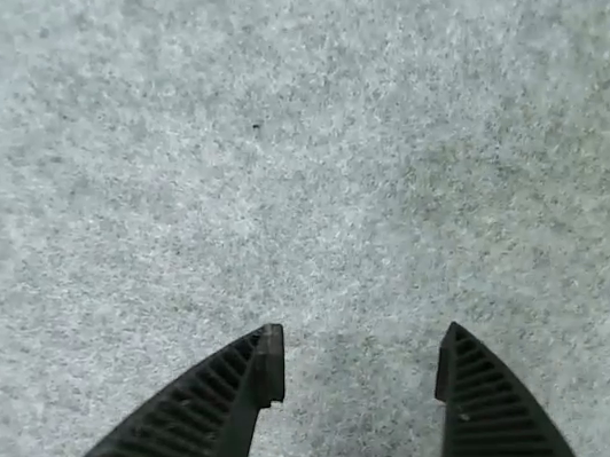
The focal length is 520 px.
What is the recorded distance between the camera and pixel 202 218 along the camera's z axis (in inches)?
6.80

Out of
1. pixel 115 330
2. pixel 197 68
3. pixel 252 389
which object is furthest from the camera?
pixel 115 330

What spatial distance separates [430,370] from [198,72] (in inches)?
5.19

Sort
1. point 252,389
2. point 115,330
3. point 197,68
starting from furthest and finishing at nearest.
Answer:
point 115,330, point 197,68, point 252,389

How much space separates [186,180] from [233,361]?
0.238 ft

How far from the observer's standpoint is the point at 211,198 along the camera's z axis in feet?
0.561

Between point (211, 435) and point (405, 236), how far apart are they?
0.106 metres

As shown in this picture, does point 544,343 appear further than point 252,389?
Yes

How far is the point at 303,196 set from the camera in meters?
0.172

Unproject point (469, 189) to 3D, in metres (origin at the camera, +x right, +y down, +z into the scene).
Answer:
(0.055, -0.013, 0.174)

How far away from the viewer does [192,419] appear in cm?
9.4

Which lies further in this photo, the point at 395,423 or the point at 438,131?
the point at 395,423

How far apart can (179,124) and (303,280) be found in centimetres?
6.6

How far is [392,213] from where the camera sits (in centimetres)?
17.5

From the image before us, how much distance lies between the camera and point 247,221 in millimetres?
174

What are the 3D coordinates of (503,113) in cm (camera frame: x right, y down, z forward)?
(6.3, -3.7, 16.8)

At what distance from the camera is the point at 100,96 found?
16.0cm

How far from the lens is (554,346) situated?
0.193 meters

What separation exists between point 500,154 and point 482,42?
0.116 feet

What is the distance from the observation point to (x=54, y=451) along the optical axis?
0.645 ft

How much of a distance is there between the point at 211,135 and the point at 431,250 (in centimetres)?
8.3

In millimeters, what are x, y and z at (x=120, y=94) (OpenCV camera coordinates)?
(-56, -41, 160)

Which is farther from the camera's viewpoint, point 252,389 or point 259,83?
point 259,83
